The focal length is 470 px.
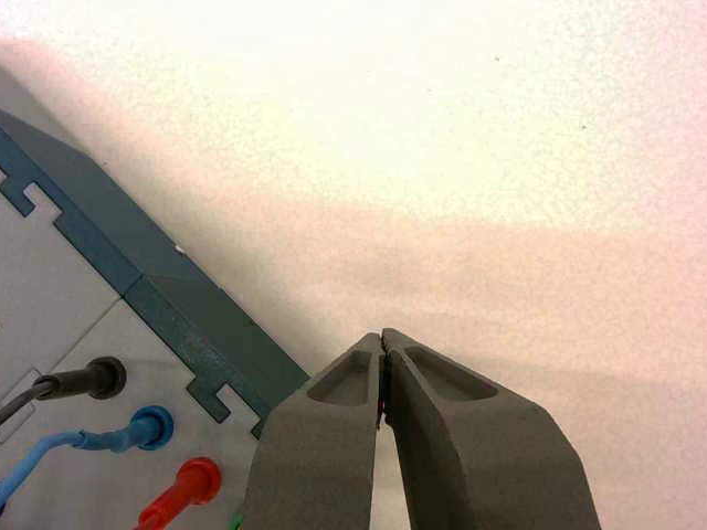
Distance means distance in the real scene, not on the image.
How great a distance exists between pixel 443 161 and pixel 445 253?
0.155 ft

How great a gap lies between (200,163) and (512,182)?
162 millimetres

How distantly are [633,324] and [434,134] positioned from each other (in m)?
0.134

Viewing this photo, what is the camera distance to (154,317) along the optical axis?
152 millimetres

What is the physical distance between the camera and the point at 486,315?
0.230 metres

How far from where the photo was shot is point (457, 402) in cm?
8.7

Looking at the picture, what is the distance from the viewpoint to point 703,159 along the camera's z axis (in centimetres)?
22.9

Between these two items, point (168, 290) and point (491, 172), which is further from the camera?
point (491, 172)

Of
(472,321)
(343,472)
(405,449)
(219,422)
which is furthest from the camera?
(472,321)

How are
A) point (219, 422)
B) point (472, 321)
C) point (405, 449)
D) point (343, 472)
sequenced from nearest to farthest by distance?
point (343, 472) → point (405, 449) → point (219, 422) → point (472, 321)

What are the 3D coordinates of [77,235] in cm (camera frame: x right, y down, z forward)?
(-9.3, -1.0, 15.7)

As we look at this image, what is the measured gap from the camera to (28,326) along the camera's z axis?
15.5 cm

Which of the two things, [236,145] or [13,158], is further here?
[236,145]

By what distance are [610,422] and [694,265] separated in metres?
0.086

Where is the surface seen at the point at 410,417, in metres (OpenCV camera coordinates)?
(0.013, 0.035, 0.106)

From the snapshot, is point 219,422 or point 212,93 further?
point 212,93

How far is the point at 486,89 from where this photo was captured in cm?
24.1

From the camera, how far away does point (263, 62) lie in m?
0.253

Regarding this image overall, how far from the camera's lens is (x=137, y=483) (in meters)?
0.146

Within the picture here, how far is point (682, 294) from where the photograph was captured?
22.4 centimetres

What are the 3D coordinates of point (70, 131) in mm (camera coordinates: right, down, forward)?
(-157, -74, 257)

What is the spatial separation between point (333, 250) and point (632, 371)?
0.510 feet

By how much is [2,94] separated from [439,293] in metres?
0.218
